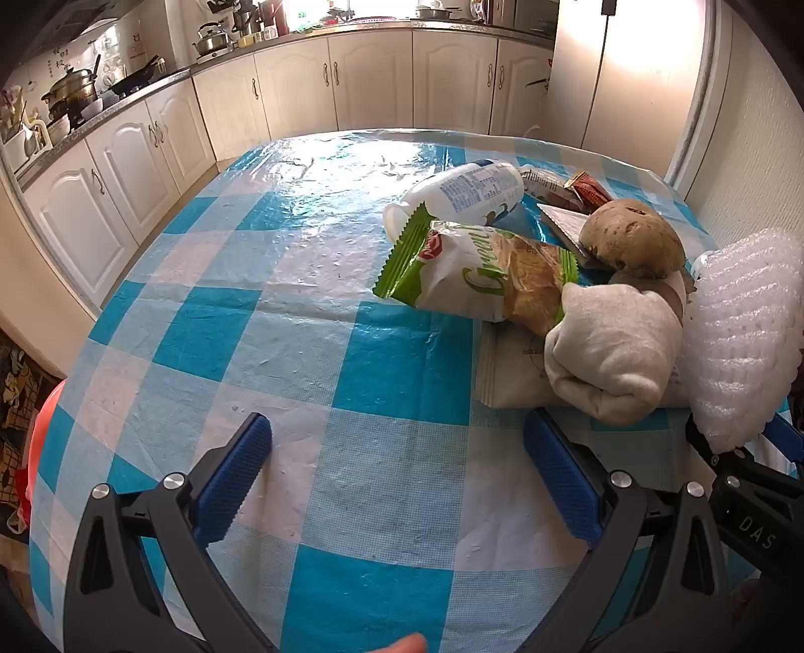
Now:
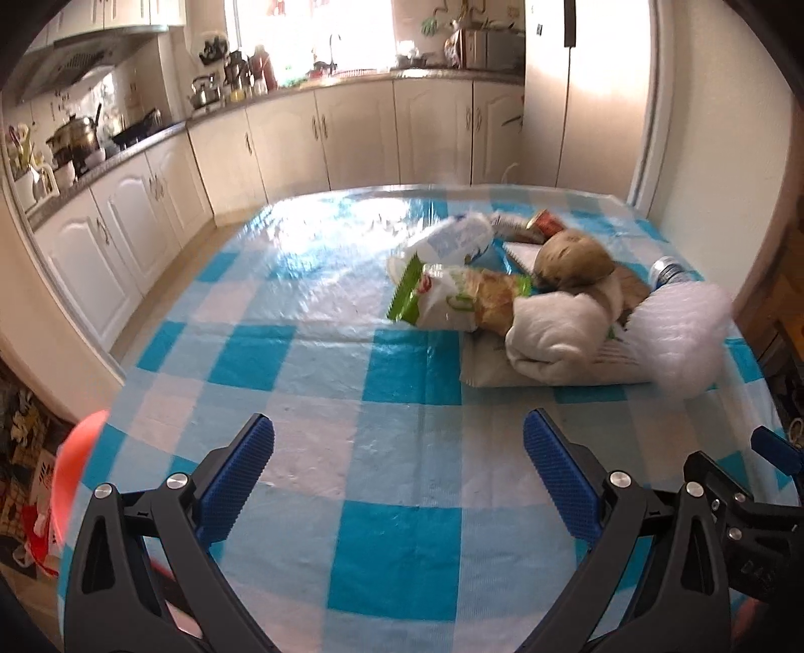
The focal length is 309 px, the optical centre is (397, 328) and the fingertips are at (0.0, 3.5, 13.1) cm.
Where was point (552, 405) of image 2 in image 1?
[585, 433]
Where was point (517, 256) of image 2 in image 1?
[557, 222]
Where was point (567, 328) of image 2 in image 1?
[646, 348]
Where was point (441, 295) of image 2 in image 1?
[456, 264]
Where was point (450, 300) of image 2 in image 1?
[469, 274]
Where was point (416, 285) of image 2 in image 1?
[421, 246]
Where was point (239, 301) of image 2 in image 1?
[203, 256]
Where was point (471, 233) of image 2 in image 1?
[498, 185]
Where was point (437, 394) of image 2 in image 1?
[436, 407]
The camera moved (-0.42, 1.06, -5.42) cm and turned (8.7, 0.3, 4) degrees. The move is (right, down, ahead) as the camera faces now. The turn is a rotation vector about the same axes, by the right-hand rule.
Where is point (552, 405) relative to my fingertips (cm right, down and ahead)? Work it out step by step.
Match in image 1: (585, 433)
Lens distortion: significant, but it mostly cancels in the depth
Corrected for the turn = (585, 433) rotated by (-8.7, -0.3, -4) degrees = (604, 474)
Parallax in y = 474 - 405 = 69 px
Pixels from centre = 474 - 328 = 146 px
Depth = (focal length * move down - pixels from centre * move ahead) / parallax = (309 * 1.06 - 146 * (-5.42)) / 69 = (327.54 - (-791.32)) / 69 = 1118.86 / 69 = 16.2 cm
Right of the camera ≈ 9.1 cm
Down from the camera ≈ 4.6 cm
Offset = (right, down, depth) - fingertips = (9.1, 4.6, 16.2) - (0.0, 3.5, 13.1) = (9.1, 1.1, 3.1) cm
Would closing now pinch that exact spot? no
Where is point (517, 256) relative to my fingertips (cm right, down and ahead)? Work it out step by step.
Match in image 1: (557, 222)
Lens distortion: too large to triangulate
Depth ≈ 20.4 cm
Right of the camera ≈ 8.5 cm
Down from the camera ≈ -5.1 cm
Offset = (right, down, depth) - fingertips = (8.5, -5.1, 20.4) - (0.0, 3.5, 13.1) = (8.5, -8.6, 7.3) cm
Would closing now pinch that exact spot? no
